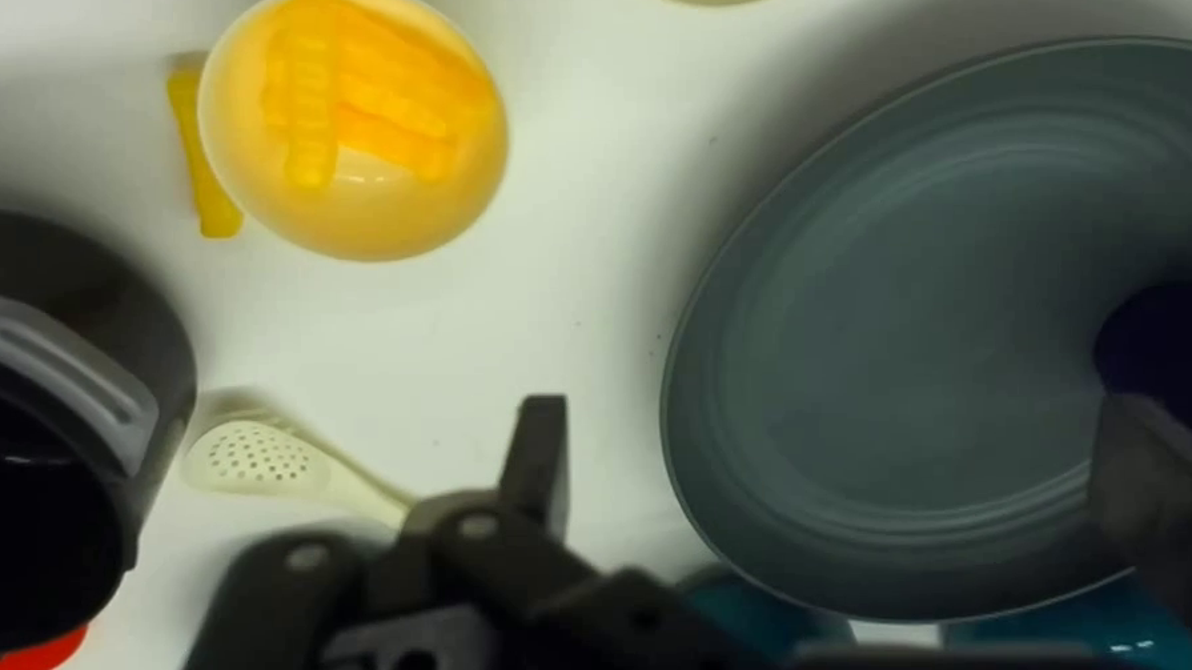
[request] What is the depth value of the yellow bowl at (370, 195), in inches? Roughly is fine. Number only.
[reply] 12
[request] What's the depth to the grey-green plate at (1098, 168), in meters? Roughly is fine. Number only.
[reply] 0.33
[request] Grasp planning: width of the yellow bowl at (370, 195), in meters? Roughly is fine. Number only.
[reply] 0.08
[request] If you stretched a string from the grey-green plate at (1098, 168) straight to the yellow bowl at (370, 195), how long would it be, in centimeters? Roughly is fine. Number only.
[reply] 24
